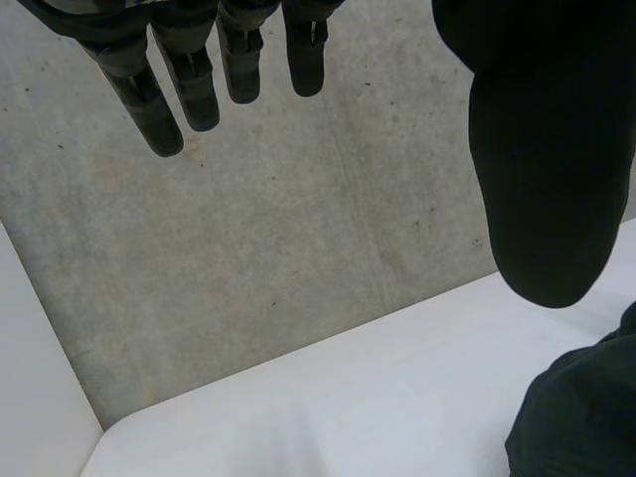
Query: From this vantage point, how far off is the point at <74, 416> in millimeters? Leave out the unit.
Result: 611
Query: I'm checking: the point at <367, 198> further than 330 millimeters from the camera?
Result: Yes
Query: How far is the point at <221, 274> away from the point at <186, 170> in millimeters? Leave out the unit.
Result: 188
